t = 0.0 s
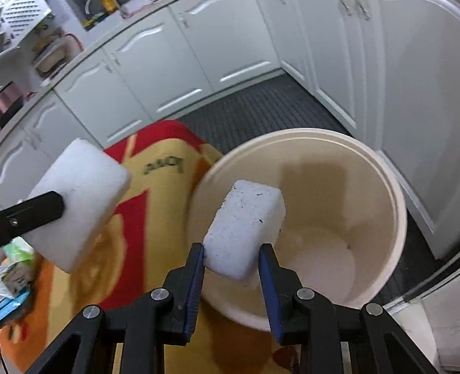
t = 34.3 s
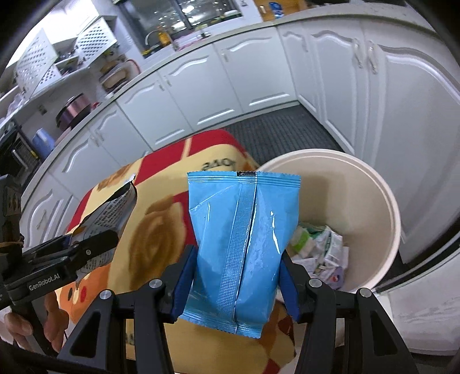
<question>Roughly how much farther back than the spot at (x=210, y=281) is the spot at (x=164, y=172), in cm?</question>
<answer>About 20.1 cm.</answer>
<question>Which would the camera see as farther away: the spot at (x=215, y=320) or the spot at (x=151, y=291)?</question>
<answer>The spot at (x=215, y=320) sits farther back.</answer>
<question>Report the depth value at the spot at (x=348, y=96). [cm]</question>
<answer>49.2 cm or so.</answer>
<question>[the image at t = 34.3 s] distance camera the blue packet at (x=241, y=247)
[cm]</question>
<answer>About 10.5 cm.</answer>
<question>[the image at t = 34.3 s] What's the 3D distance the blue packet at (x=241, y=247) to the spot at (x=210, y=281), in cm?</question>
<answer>I get 2.9 cm.</answer>
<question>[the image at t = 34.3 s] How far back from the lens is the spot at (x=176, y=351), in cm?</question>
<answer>About 12.1 cm.</answer>
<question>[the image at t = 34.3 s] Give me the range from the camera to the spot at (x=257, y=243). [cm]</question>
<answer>Looks like 10.4 cm.</answer>
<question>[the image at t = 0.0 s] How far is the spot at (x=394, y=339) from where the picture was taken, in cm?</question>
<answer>Roughly 4.7 cm from the viewpoint.</answer>
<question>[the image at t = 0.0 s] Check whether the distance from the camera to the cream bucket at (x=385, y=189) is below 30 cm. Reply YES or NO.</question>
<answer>YES</answer>
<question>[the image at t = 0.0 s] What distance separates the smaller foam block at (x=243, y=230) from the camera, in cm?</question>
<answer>I'd estimate 12.7 cm.</answer>
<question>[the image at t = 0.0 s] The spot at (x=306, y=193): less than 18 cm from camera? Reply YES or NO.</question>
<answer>NO</answer>
